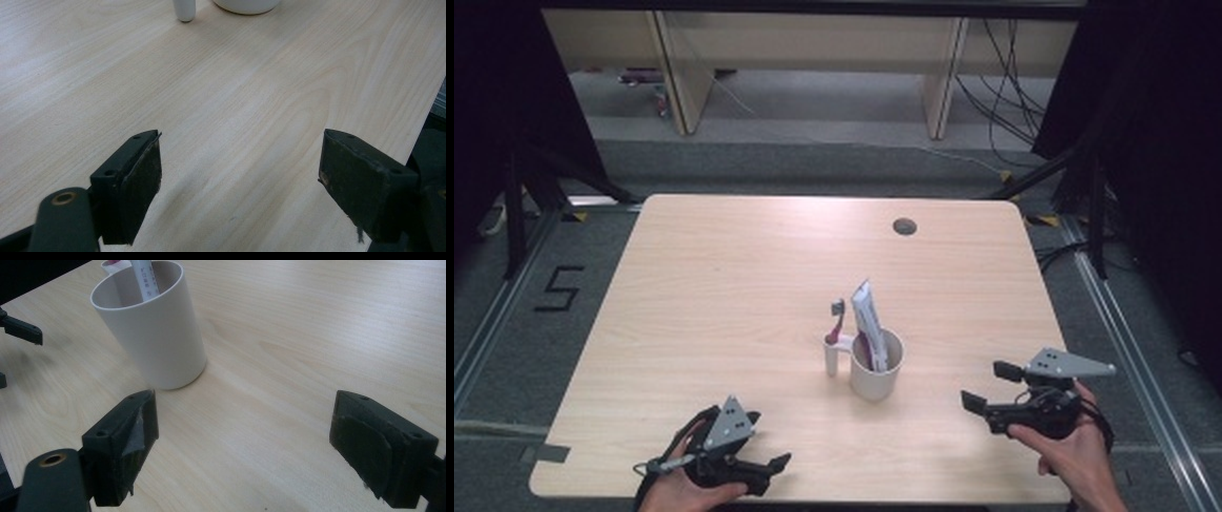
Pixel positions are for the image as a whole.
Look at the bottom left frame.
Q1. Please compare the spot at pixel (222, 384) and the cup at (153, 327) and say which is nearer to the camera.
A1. cup at (153, 327)

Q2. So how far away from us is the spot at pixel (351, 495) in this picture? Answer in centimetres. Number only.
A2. 14.8

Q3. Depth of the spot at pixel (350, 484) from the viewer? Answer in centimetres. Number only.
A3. 15.3

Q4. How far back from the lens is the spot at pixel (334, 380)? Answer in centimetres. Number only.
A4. 20.8

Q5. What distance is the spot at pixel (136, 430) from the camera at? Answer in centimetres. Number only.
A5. 7.8

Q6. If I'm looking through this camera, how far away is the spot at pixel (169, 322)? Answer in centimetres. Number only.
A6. 17.8

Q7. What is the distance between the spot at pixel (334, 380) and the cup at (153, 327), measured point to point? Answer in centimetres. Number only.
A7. 16.4

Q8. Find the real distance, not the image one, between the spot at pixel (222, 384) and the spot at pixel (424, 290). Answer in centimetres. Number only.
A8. 26.1

